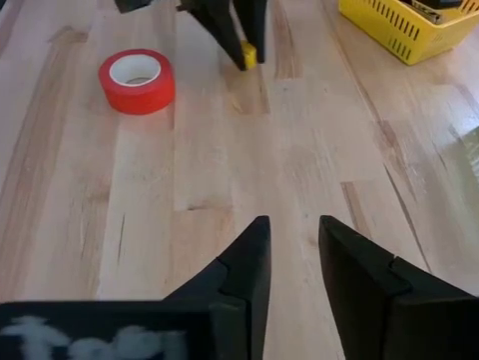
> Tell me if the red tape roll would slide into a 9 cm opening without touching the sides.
yes
